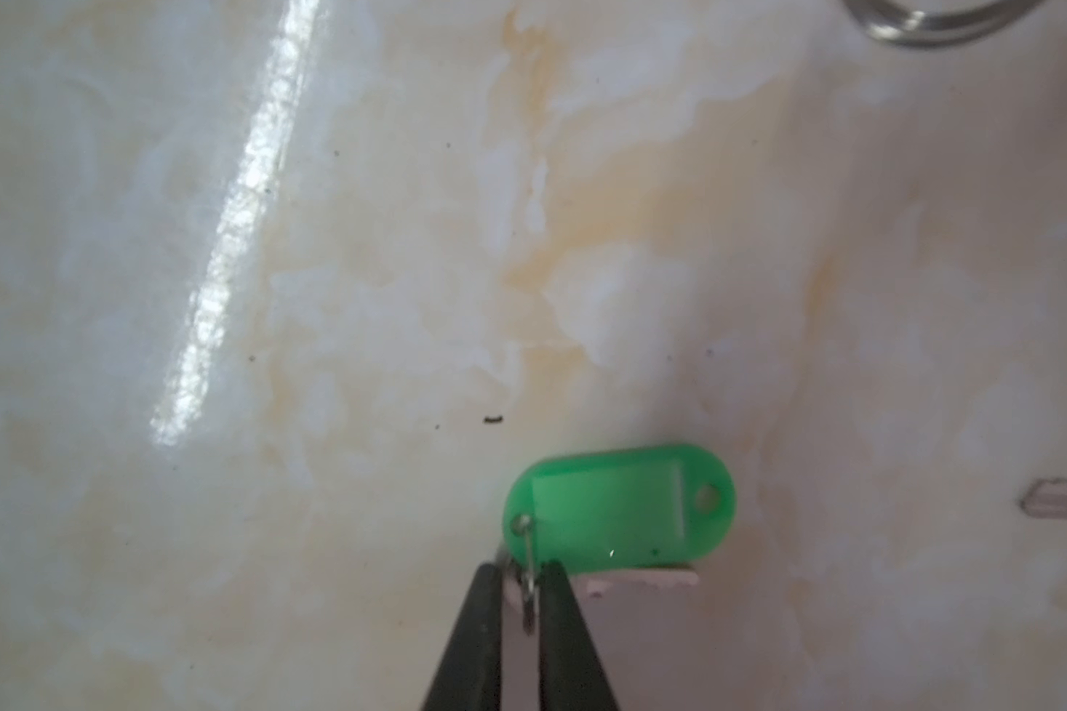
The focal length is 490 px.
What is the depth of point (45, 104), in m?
0.085
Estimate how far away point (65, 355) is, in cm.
9.0
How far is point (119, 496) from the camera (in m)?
0.093
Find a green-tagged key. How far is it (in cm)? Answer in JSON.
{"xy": [617, 508], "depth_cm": 9.9}
